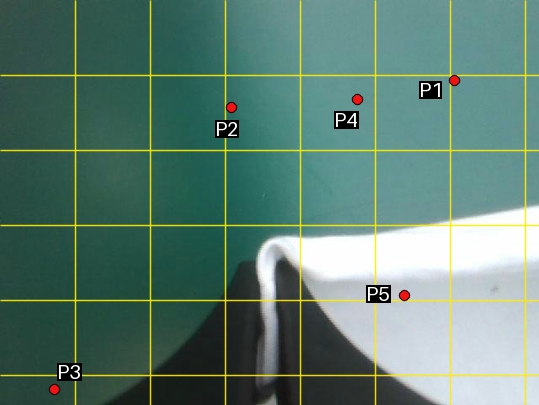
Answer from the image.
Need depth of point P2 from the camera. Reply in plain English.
Roughly 306 millimetres from the viewpoint.

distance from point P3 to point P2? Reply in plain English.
Roughly 218 millimetres.

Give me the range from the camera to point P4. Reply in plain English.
Estimated at 292 millimetres.

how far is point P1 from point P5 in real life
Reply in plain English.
My estimate is 150 millimetres.

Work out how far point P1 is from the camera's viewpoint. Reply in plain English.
Close to 285 millimetres.

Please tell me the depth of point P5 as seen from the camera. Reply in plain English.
I'd estimate 236 millimetres.

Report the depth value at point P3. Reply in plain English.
265 millimetres or so.

